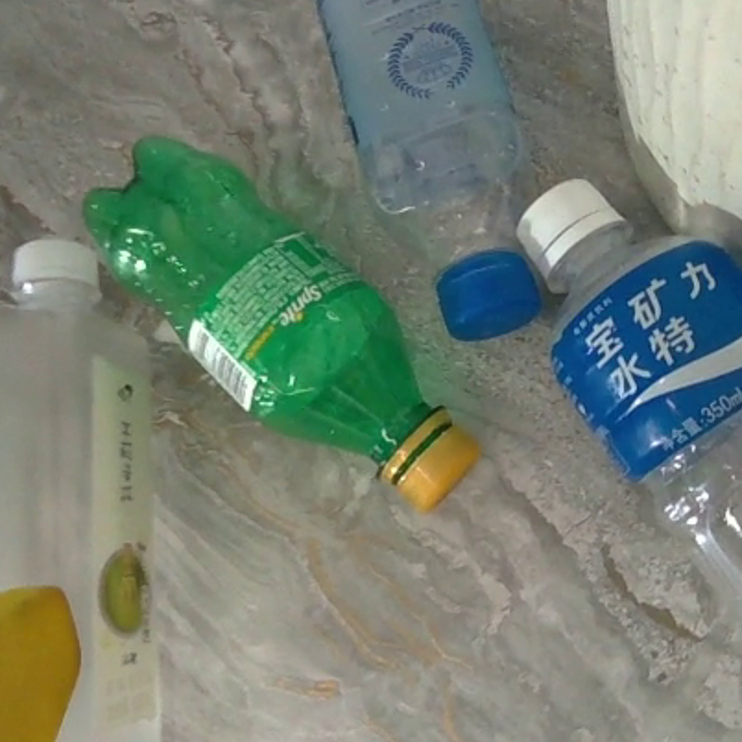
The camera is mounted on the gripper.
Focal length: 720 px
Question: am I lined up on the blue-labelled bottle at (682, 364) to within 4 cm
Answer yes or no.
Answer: No

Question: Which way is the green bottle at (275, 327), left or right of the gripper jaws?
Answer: Left

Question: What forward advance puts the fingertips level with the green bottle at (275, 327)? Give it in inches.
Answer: Approx. 5.3 in

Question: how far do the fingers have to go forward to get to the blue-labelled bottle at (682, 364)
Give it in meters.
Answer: Approx. 0.096 m

